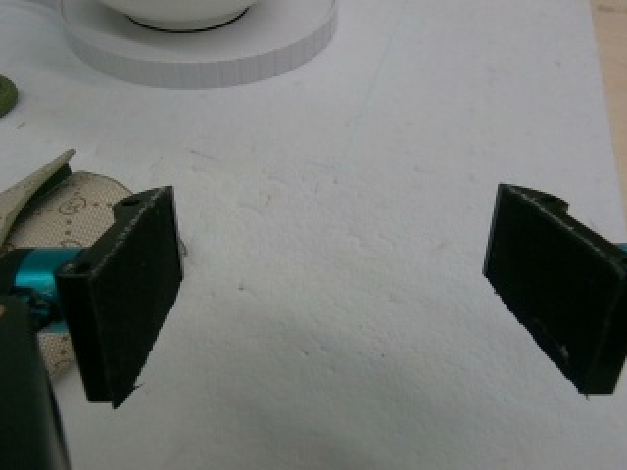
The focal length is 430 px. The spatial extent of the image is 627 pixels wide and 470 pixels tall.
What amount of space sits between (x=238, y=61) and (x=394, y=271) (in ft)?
0.44

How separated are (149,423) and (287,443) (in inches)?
1.55

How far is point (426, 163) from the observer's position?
0.19 meters

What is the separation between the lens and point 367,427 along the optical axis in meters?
0.12

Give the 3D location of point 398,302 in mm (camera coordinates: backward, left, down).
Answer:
(-148, -29, 23)

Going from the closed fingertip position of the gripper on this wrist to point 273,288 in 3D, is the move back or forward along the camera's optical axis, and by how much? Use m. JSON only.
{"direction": "forward", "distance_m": 0.036}

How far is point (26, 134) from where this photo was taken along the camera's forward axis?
0.19 metres

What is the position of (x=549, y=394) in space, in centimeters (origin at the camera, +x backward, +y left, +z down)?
(-13.1, -7.2, 4.9)

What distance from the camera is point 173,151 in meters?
0.19

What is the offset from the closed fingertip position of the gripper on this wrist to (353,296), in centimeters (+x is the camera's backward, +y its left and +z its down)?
(-3.6, -0.9, 1.5)

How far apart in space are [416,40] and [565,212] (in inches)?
8.20

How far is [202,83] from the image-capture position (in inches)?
8.53

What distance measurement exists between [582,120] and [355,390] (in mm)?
188

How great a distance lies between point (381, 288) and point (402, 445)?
0.05 metres

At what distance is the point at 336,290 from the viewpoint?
0.15 metres

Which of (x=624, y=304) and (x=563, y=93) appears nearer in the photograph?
(x=624, y=304)

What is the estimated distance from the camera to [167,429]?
11.8 cm

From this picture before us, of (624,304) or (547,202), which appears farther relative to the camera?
(547,202)

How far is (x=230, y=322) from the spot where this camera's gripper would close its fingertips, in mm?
48

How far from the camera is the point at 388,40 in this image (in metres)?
0.26

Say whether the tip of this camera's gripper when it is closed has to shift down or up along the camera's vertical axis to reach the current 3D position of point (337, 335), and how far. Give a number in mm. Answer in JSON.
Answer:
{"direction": "down", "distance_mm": 26}

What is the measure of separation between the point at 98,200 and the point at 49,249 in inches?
2.28

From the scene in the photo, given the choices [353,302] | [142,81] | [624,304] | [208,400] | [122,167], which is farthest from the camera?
[142,81]

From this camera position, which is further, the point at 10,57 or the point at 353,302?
the point at 10,57

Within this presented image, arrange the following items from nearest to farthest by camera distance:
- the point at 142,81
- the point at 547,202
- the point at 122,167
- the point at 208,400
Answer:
the point at 547,202 → the point at 208,400 → the point at 122,167 → the point at 142,81

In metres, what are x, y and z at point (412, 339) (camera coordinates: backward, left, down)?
(-0.140, -0.032, 0.034)

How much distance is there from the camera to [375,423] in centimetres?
12.3
